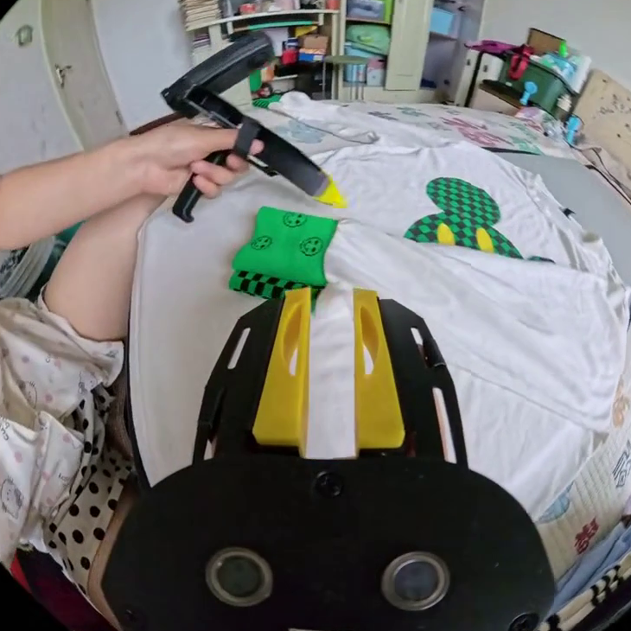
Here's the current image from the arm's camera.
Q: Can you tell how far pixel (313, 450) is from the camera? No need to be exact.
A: Around 311 millimetres.
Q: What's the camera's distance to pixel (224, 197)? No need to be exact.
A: Around 580 millimetres.
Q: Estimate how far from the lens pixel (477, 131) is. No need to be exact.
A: Around 933 millimetres.
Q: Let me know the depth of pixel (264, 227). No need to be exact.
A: Around 487 millimetres.
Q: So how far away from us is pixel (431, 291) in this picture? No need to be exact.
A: Around 413 millimetres.
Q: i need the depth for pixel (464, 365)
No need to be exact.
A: Around 351 millimetres.
